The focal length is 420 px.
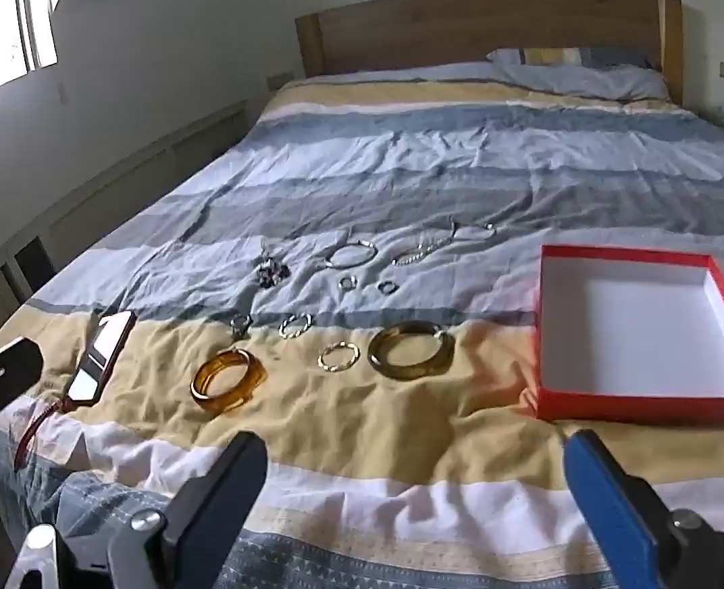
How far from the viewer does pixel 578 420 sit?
0.860 ft

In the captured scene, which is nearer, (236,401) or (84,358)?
(236,401)

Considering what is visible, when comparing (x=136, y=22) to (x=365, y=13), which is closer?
(x=136, y=22)

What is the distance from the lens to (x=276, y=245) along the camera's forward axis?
1.950 feet

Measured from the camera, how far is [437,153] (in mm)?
813

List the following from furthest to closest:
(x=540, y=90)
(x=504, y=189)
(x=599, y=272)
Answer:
(x=540, y=90) > (x=504, y=189) > (x=599, y=272)

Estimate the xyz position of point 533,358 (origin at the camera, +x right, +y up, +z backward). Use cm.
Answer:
(14.4, -5.3, -32.5)

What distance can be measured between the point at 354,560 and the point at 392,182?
61.7 cm

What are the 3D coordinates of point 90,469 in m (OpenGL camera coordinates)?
(-0.285, -0.169, -0.329)

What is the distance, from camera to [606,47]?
4.464 ft

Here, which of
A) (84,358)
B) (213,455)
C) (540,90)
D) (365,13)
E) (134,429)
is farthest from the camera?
(365,13)

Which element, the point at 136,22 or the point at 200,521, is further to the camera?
the point at 136,22

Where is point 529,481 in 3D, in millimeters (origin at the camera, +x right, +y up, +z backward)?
(108, -123, -237)

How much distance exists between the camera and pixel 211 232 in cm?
69.9

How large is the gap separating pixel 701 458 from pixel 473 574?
0.594 feet

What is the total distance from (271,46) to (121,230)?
161.5cm

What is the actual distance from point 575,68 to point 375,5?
97.7cm

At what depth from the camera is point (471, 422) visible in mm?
280

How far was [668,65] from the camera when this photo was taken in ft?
4.14

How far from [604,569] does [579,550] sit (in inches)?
0.80

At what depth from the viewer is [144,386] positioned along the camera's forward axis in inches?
16.00

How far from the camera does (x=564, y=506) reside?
212 mm

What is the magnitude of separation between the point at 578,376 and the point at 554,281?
12.8 cm
